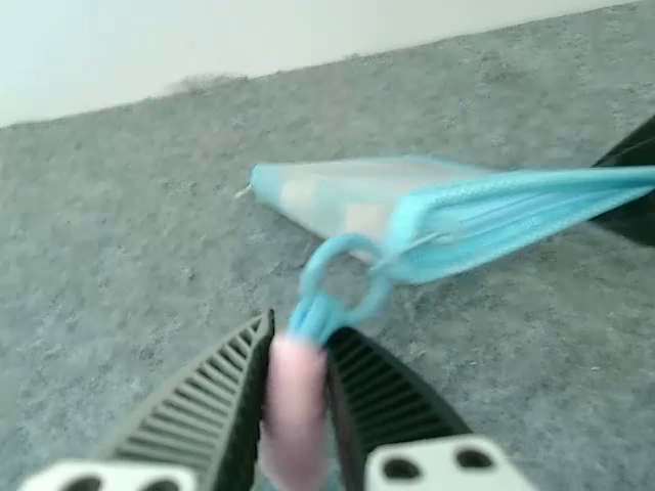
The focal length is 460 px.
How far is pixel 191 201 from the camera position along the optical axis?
297mm

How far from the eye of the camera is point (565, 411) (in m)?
0.197

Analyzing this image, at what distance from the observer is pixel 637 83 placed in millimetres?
329

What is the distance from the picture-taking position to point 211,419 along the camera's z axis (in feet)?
0.282

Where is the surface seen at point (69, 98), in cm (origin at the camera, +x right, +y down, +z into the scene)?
(-20.6, -12.0, 37.3)

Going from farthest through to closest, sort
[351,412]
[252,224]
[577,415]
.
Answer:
[252,224] > [577,415] > [351,412]

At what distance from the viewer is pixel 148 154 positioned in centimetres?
33.3

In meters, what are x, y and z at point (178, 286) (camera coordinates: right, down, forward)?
(-0.080, 0.021, 0.253)

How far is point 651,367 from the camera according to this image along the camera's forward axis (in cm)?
20.5

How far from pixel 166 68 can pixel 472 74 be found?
24.7 cm

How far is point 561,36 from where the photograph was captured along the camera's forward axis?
1.245 ft

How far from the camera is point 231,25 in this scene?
1.259 ft

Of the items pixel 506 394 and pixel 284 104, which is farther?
pixel 284 104

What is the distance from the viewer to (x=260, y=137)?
0.335 metres

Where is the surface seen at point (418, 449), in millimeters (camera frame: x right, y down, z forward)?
(15, 33, 75)

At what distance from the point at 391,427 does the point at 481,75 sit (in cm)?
32.8

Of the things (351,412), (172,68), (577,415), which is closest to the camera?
(351,412)

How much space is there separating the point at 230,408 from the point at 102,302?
0.629ft

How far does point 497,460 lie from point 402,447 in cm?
1.5

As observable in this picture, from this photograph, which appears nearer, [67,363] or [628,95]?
[67,363]

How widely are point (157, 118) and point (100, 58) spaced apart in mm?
67

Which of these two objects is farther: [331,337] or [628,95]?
[628,95]

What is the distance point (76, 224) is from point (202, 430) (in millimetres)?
251
